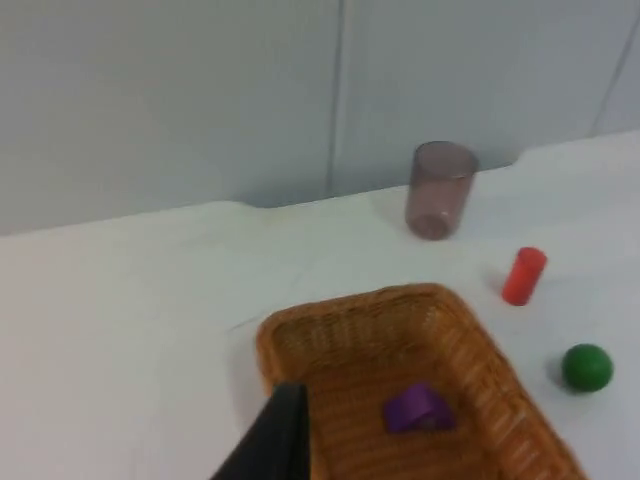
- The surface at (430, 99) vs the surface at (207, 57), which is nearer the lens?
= surface at (207, 57)
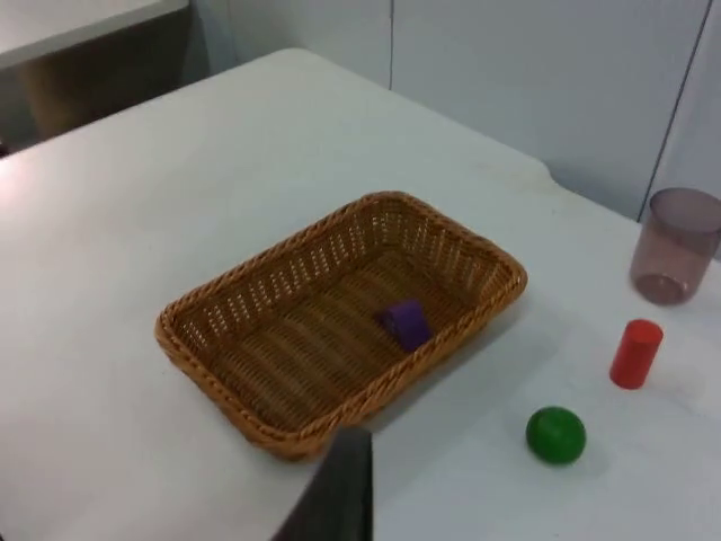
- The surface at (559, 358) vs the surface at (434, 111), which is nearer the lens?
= surface at (559, 358)
